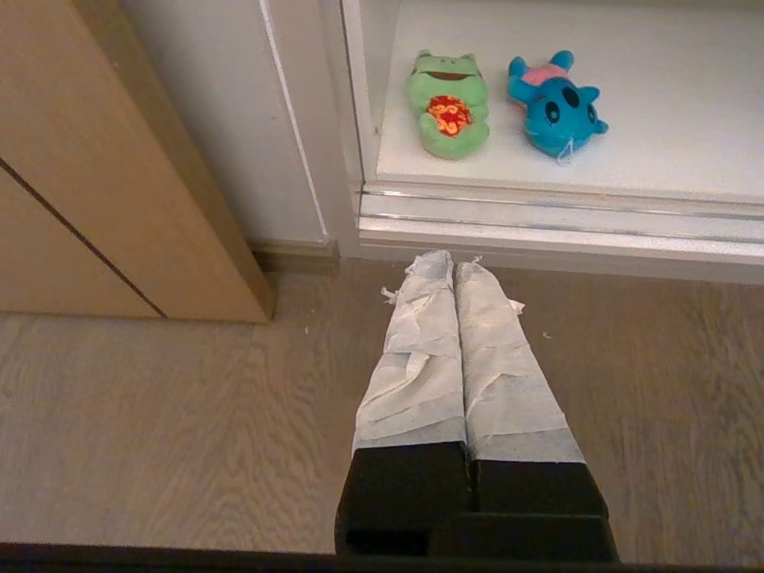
Prompt: Horizontal position check: is the teal-blue toy at pixel column 563, row 122 right or left of the frog at pixel column 446, row 88 in the image?
A. right B. left
Response: A

Prompt: Does the width of the frog at pixel column 446, row 88 fall short of 60 millimeters?
A. No B. Yes
Response: A

